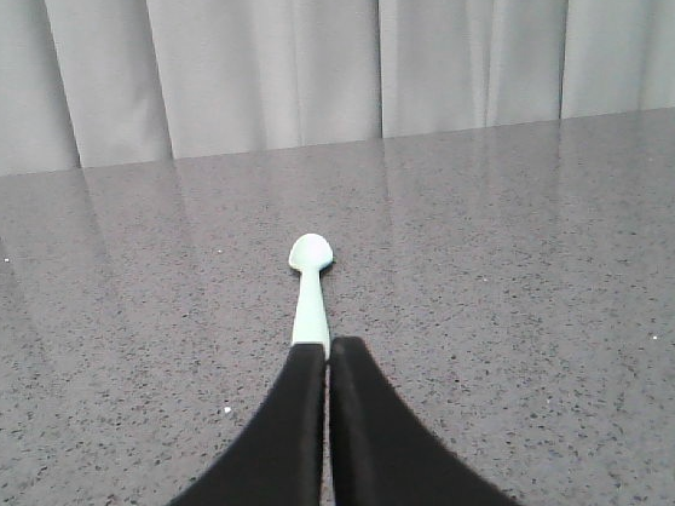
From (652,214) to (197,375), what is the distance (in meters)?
0.363

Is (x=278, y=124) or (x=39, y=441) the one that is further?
(x=278, y=124)

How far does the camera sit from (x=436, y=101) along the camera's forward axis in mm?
759

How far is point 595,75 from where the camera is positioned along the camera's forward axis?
749 mm

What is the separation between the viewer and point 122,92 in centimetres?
73.0

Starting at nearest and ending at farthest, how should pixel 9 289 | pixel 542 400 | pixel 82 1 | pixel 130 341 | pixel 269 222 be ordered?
pixel 542 400, pixel 130 341, pixel 9 289, pixel 269 222, pixel 82 1

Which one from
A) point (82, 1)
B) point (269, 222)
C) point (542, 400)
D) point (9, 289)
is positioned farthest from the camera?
point (82, 1)

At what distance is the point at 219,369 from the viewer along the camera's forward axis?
0.332 metres

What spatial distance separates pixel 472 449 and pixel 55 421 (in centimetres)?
20.4

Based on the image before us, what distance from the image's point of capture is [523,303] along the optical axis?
0.369 metres

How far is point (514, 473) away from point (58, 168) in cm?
69.9

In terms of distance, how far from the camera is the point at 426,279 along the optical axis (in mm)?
409

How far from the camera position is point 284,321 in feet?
1.223

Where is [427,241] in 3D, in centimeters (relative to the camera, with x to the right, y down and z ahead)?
(6.9, -0.9, 46.4)

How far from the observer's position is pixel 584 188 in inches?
21.15

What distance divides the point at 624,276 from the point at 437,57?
1.432ft

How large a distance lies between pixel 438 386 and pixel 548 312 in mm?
95

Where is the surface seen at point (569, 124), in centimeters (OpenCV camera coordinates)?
(28.3, -15.8, 74.1)

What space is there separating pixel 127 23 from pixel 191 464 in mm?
593

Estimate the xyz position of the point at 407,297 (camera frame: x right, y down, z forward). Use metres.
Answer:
(0.045, 0.028, 0.388)

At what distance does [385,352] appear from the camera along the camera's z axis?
1.095ft

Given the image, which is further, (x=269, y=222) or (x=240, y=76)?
(x=240, y=76)
